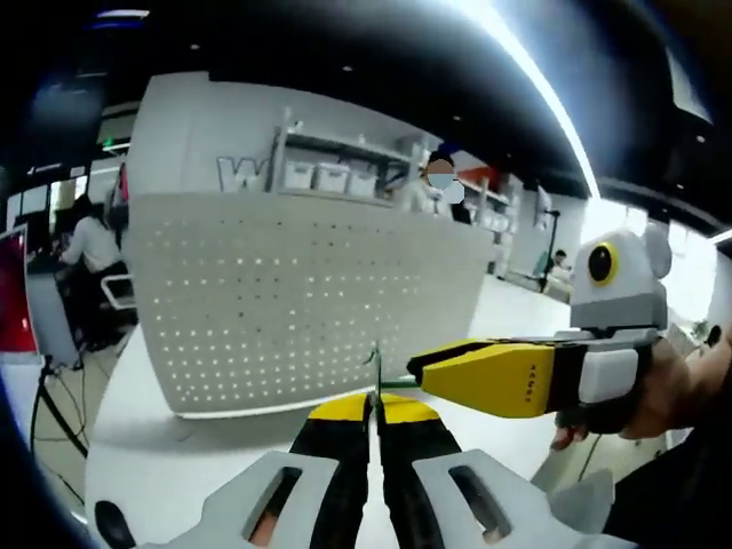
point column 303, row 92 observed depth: 220.6 cm
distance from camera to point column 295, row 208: 30.2 cm
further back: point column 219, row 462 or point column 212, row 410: point column 212, row 410
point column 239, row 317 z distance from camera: 30.5 cm
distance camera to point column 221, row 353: 30.3 cm
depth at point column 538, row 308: 124.9 cm
